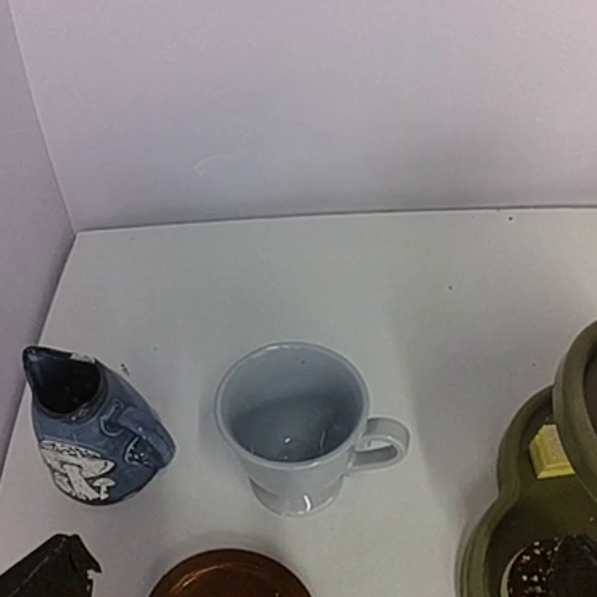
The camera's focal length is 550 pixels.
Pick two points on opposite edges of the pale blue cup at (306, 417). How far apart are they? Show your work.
Physical size: about 8.5 cm
Edges: (237, 461), (365, 381)
Size in the image = sqrt((365 - 237)^2 + (461 - 381)^2) = 151 px
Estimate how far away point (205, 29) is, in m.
0.451
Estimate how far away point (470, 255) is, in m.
0.541
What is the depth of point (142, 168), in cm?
54.3
